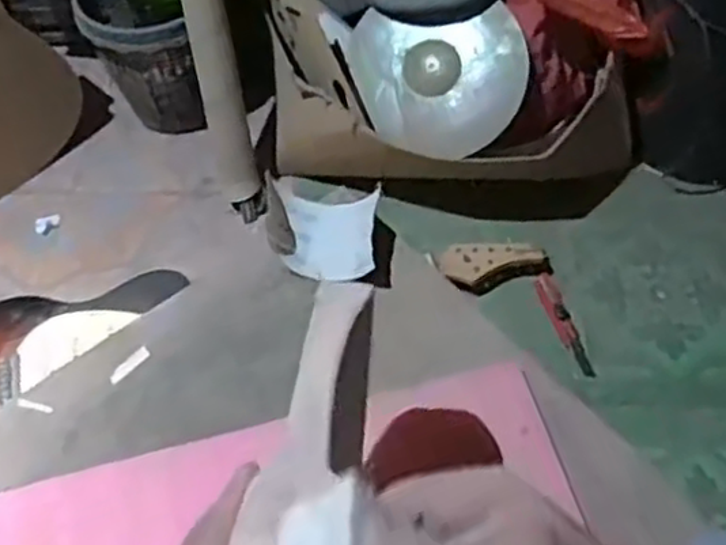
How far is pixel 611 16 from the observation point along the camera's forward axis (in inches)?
49.67

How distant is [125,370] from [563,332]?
71.0cm

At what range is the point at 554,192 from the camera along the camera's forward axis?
1403 millimetres

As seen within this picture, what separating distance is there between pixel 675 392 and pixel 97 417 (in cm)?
80.1

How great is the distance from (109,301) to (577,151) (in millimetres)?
777

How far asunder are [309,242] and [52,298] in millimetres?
598

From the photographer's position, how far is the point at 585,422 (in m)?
0.788

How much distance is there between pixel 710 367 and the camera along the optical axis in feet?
4.080

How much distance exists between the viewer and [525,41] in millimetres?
1273

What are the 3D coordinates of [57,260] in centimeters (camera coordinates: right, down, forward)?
(-50.0, -2.5, 142.7)

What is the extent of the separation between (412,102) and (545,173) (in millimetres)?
251

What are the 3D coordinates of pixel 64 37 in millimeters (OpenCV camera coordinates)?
(-592, -470, 1677)

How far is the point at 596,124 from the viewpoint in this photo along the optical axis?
135.7 cm

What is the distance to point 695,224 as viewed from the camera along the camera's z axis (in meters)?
1.388

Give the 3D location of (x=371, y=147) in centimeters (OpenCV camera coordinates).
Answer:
(1.4, -19.2, 128.8)

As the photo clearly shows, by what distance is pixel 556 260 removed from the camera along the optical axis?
1380 millimetres

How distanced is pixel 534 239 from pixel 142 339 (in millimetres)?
732

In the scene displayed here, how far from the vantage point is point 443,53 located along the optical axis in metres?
1.301
